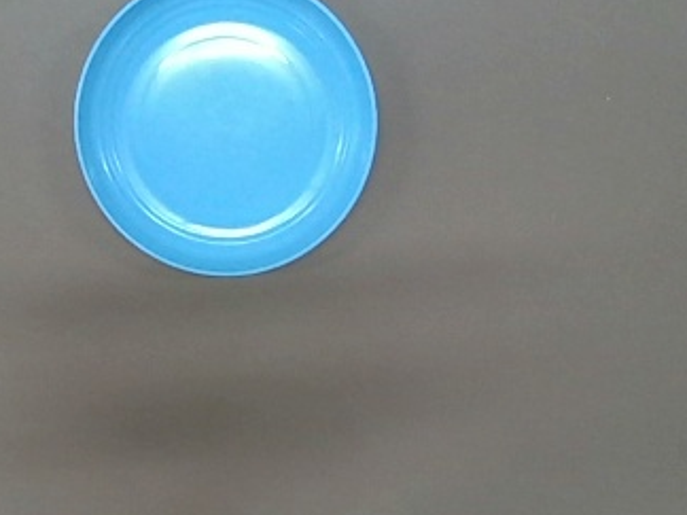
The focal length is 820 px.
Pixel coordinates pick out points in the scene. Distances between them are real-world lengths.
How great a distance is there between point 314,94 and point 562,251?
0.209 meters

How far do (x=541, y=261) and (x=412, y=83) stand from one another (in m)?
0.157

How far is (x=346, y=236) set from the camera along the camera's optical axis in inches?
22.98

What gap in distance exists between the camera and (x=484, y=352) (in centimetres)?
61.6

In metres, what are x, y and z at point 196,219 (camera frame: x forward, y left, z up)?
(0.559, 0.102, 0.026)

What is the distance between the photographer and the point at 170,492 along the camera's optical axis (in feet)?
1.998

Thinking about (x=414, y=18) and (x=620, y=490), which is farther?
(x=620, y=490)

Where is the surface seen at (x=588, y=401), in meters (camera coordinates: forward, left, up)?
(0.635, -0.180, -0.108)

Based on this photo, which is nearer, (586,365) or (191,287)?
(191,287)

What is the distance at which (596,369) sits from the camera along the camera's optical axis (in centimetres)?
63.1

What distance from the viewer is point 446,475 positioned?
0.634 meters

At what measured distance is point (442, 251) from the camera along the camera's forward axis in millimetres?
595

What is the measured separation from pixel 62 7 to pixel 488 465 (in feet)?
1.474

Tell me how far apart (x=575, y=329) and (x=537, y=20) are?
21.9 cm

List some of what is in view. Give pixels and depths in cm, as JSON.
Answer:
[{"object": "blue plate", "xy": [223, 121], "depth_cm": 55.0}]

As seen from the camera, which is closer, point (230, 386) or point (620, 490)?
point (230, 386)

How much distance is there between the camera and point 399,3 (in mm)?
556

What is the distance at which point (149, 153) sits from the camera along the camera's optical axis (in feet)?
1.791
